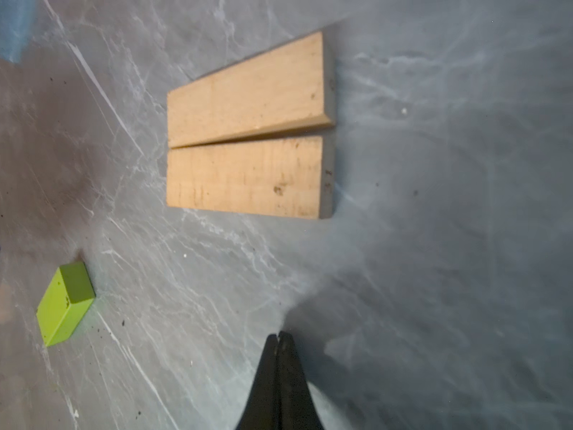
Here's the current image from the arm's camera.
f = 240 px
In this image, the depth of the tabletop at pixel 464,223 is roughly 0.072 meters.
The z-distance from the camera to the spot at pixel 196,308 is 0.123 meters.
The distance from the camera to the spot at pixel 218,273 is 0.116 meters.
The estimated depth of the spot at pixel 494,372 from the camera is 0.070 meters.
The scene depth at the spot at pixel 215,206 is 0.097 meters.
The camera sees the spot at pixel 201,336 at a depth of 0.122 meters.
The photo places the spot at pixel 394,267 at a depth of 0.080 meters.
